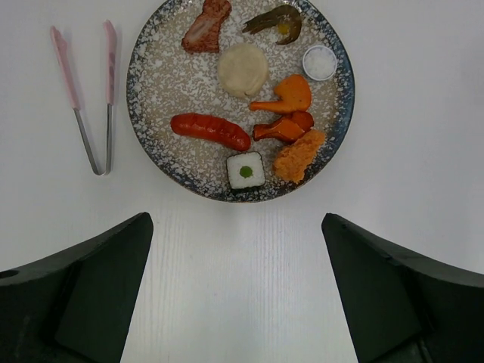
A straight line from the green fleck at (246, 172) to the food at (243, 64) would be 11.9 centimetres long.
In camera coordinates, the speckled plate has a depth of 35.6 centimetres.
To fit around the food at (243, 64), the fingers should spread 5.6 centimetres.
